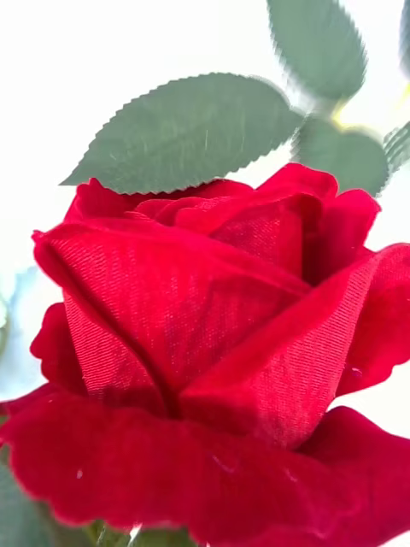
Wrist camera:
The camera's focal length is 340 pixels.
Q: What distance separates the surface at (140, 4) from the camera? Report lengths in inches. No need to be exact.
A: Relative to the camera, the surface at (140, 4) sits at a depth of 6 inches.
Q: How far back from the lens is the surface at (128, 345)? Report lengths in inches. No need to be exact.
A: The surface at (128, 345) appears at a camera distance of 3 inches.
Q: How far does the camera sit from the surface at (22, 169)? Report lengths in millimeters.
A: Looking through the camera, the surface at (22, 169) is about 163 millimeters away.
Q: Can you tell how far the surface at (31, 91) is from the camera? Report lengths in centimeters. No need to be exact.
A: Along the camera's viewing axis, the surface at (31, 91) is 16 centimeters out.
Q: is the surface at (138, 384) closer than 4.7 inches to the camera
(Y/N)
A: Y
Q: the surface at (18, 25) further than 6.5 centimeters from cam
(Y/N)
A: Y
